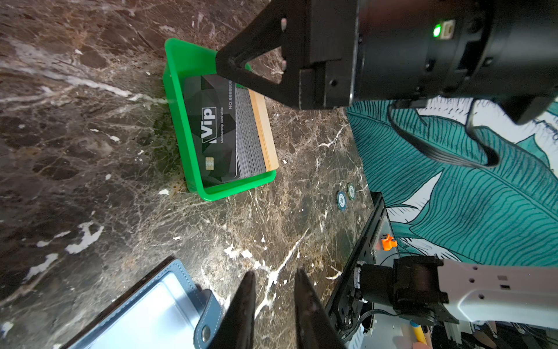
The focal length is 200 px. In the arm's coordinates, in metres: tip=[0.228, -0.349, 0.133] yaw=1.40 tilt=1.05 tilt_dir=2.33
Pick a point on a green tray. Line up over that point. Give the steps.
Green tray: pixel (190, 60)
Spot straight below the gripper: (176, 261)
Offset right in the picture ≈ -0.021 m, ignoring height (the point only appears right of the landing spot because of the viewpoint)
Offset up in the picture ≈ 0.166 m
Picture right, in the arm's axes = (cos(yaw), sin(yaw)) = (cos(1.40), sin(1.40)) = (0.170, 0.985)
Picture up, in the arm's axes = (-sin(yaw), cos(yaw)) = (-0.985, 0.170)
Move = offset right × picture right + offset up × picture up = -0.021 × (0.170, 0.985) + 0.166 × (-0.985, 0.170) = (-0.167, 0.008) m
Goal = tip + move = (0.228, -0.349) + (-0.167, 0.008) = (0.061, -0.341) m
Length of the move = √((-0.167)² + 0.008²) = 0.167 m
Lined up already (within 0.02 m)? 0.167 ≥ 0.02, so no
